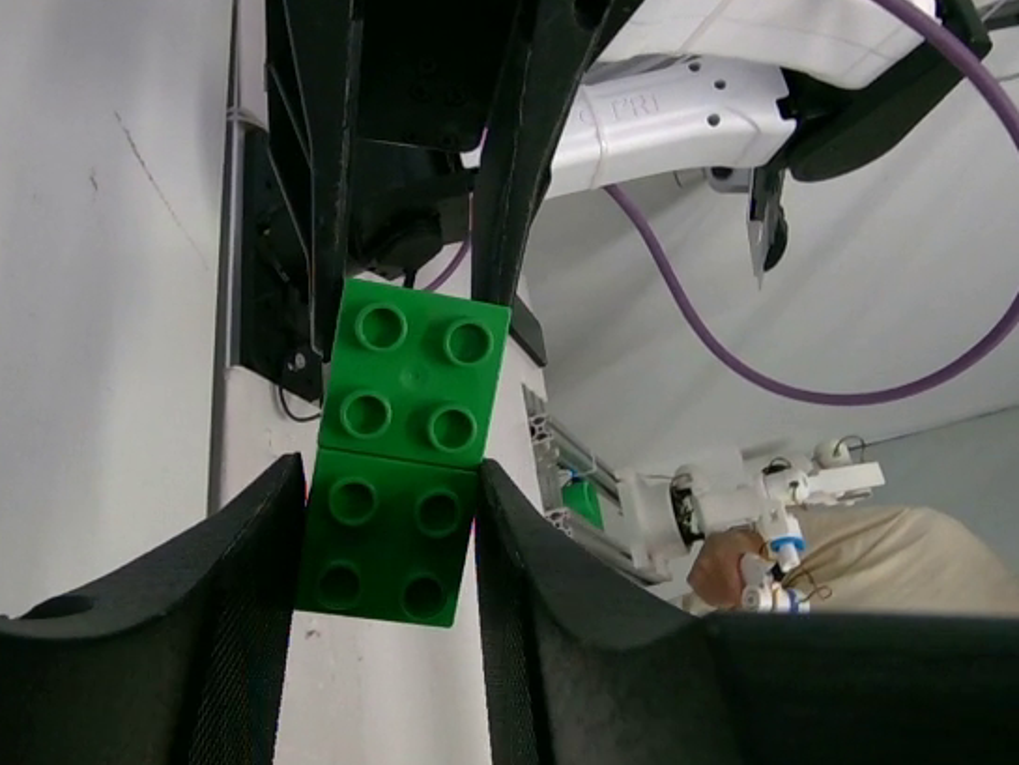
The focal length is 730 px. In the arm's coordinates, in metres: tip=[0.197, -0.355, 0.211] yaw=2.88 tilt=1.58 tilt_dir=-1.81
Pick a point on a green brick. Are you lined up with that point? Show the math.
Green brick: pixel (389, 520)
Going straight down, the gripper lands at: (389, 471)
Gap right in the image ~ -0.002 m
Gap up in the image ~ -0.014 m
Image right, in the arm's axes = (cos(yaw), sin(yaw)) = (cos(2.88), sin(2.88)) = (-0.966, 0.259)
Image up, in the arm's axes = (-sin(yaw), cos(yaw)) = (-0.259, -0.966)
Move = gap right * image right + gap up * image up = -0.002 * (-0.966, 0.259) + (-0.014) * (-0.259, -0.966) = (0.006, 0.013) m
New position = tip + move = (0.197, -0.355) + (0.006, 0.013) = (0.203, -0.342) m
Length of the move = sqrt(0.006**2 + 0.013**2) = 0.014 m
Lined up (within 0.02 m)? 0.014 < 0.02, so yes
